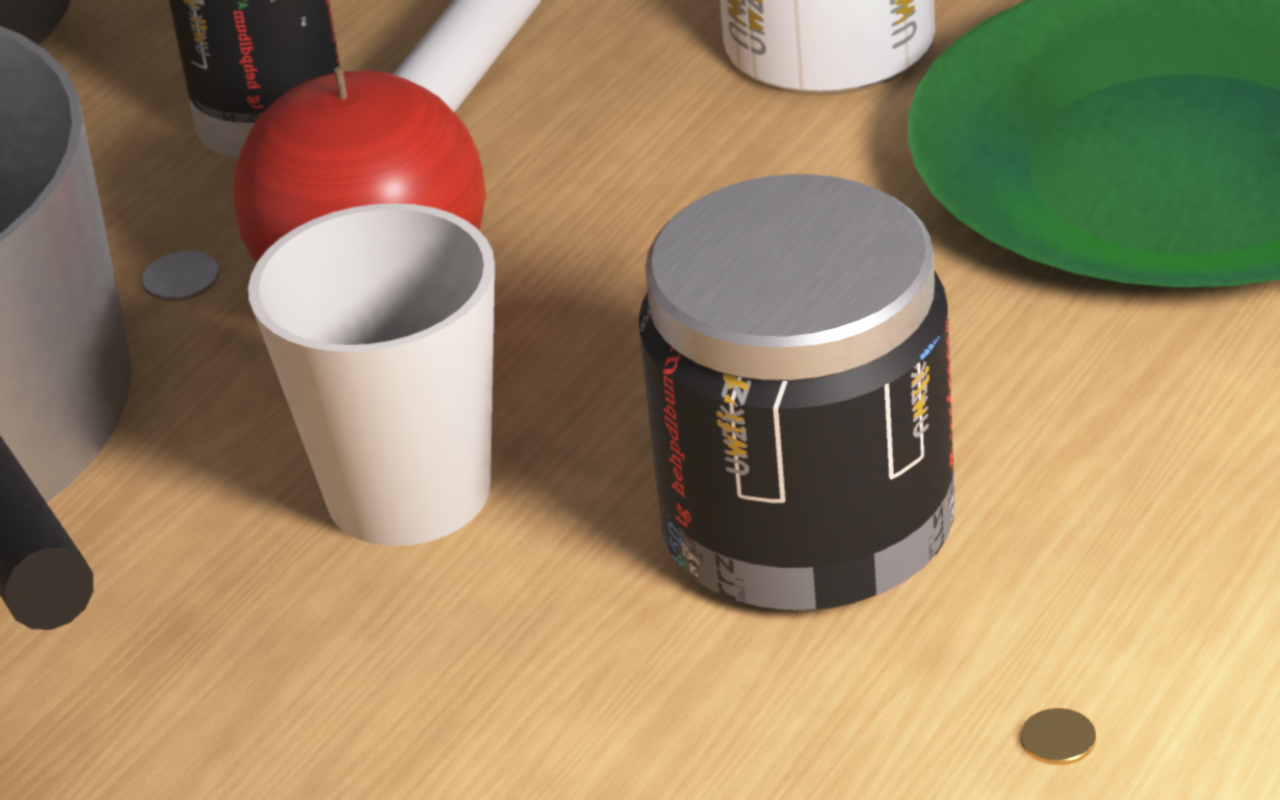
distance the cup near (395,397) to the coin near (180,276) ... 7.1 inches
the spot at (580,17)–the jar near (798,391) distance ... 13.5 inches
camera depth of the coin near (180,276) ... 42.1 inches
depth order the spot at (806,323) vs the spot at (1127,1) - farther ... the spot at (1127,1)
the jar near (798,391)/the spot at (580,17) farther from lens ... the spot at (580,17)
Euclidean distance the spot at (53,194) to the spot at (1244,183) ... 15.0 inches
